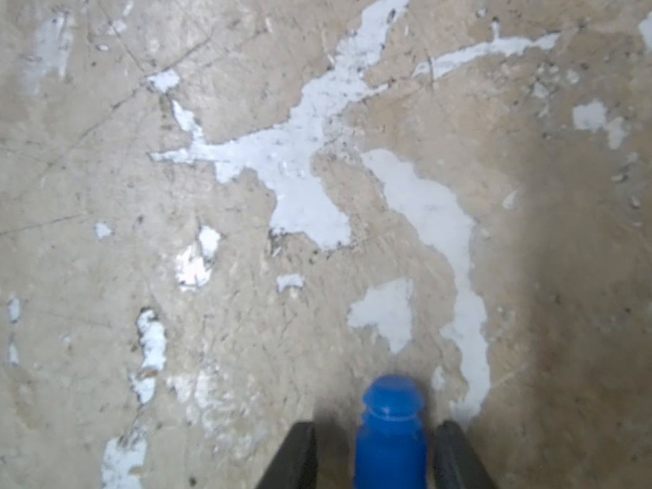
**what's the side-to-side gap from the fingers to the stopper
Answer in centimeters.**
0.3 centimetres to the right

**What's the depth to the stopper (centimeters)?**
Around 8.7 centimetres

